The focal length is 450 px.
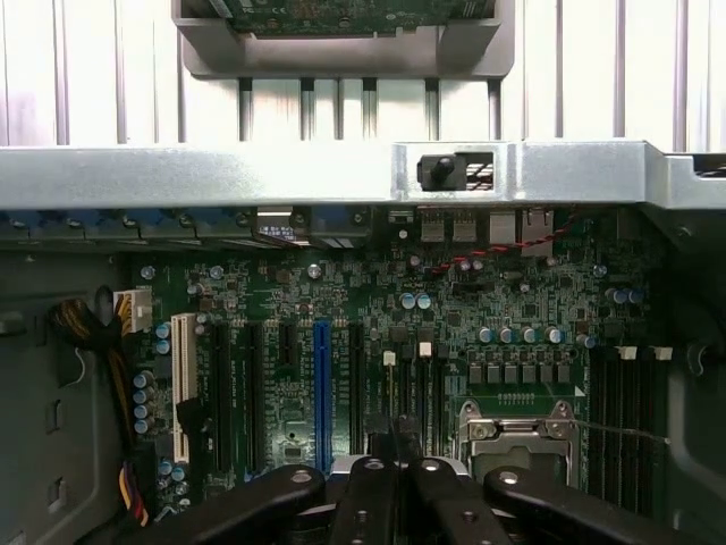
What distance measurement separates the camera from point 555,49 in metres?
0.283

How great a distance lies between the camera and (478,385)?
0.269 metres

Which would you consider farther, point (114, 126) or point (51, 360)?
point (114, 126)

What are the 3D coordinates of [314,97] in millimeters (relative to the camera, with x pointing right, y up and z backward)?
(-30, 117, -287)

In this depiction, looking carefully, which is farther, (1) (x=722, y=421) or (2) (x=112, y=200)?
(1) (x=722, y=421)

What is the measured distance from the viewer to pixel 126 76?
286 mm

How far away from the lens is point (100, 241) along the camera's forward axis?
0.171 metres

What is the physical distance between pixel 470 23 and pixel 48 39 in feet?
0.867

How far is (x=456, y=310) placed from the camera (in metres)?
0.269

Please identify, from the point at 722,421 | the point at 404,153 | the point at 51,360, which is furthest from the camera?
the point at 722,421

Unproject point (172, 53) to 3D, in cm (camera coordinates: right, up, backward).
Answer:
(-12.2, 14.5, -28.6)

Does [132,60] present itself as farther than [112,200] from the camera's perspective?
Yes

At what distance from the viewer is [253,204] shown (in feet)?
0.393

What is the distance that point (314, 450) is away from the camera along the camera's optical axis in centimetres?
26.8

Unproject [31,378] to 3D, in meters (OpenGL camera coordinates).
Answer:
(-0.149, -0.045, -0.199)

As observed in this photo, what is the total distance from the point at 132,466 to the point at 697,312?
0.328m

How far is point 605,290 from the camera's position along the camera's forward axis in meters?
0.268

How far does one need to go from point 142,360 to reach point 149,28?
0.212 m

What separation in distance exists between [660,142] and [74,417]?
374 millimetres

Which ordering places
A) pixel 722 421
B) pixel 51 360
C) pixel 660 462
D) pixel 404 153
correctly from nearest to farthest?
pixel 404 153
pixel 51 360
pixel 722 421
pixel 660 462

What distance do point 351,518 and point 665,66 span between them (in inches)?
12.90

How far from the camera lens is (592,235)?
0.875 ft

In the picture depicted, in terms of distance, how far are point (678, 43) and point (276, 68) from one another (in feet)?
0.833
